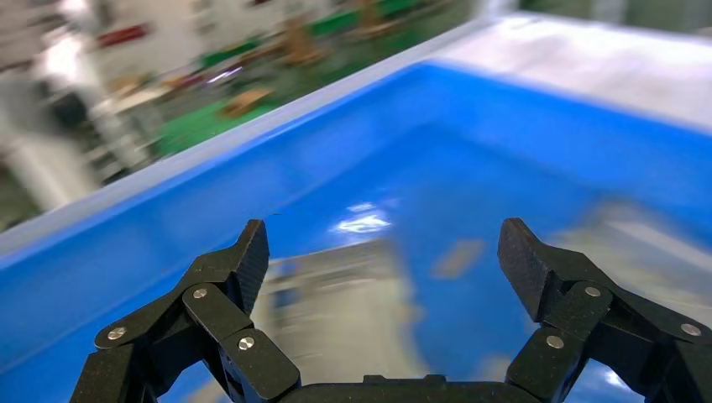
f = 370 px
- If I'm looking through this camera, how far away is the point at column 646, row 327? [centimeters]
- 9.5 cm
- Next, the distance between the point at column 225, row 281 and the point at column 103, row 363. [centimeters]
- 3.8 cm
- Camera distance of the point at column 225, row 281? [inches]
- 4.5 in
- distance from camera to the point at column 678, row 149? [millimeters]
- 287 mm
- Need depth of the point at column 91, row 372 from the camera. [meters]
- 0.082 m
